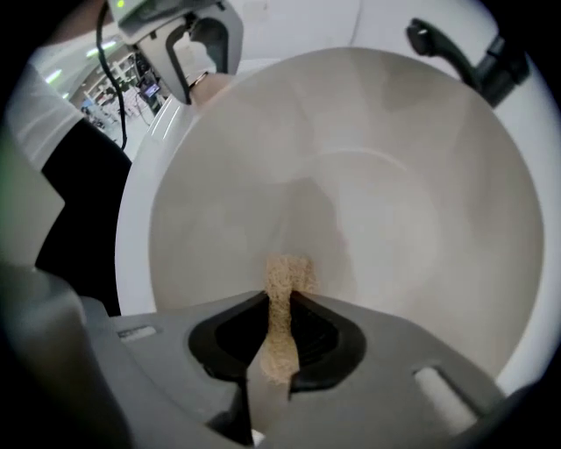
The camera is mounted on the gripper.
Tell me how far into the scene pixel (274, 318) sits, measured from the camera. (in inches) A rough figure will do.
4 inches
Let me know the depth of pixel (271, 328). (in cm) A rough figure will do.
10 centimeters
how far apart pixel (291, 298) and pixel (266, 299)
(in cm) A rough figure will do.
2 centimeters
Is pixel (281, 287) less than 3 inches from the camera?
no
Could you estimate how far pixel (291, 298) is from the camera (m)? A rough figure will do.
0.10 meters
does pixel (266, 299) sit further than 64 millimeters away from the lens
yes
